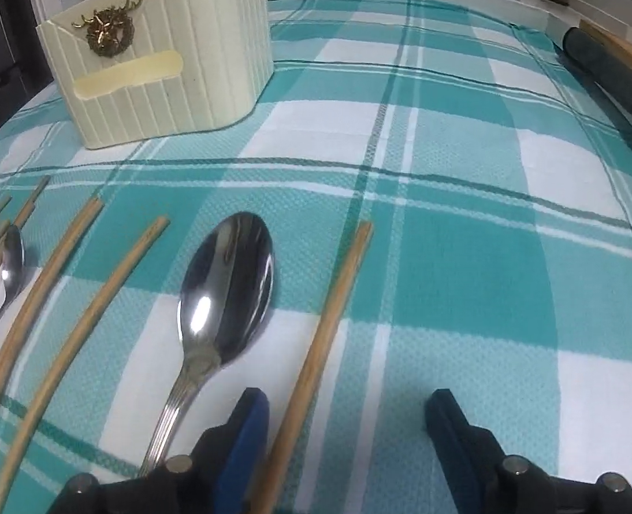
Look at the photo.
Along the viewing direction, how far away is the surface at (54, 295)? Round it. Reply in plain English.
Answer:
The surface at (54, 295) is at a depth of 6 inches.
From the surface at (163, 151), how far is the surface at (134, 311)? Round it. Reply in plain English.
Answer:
The surface at (163, 151) and the surface at (134, 311) sit about 5 inches from each other.
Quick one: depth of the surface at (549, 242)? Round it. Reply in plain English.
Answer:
The picture puts the surface at (549, 242) at a depth of 6 inches.
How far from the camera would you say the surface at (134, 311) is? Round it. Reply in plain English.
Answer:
The range from the camera to the surface at (134, 311) is 6 inches.
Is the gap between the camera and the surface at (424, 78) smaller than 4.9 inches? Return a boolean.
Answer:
false
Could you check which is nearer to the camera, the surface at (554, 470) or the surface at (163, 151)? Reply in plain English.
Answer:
The nearer to the camera, of the surface at (554, 470) and the surface at (163, 151), is the surface at (554, 470).
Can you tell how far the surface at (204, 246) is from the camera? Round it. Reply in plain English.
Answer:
Along the camera's viewing axis, the surface at (204, 246) is 5 inches out.
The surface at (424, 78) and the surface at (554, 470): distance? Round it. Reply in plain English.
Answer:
The actual distance between the surface at (424, 78) and the surface at (554, 470) is close to 12 inches.
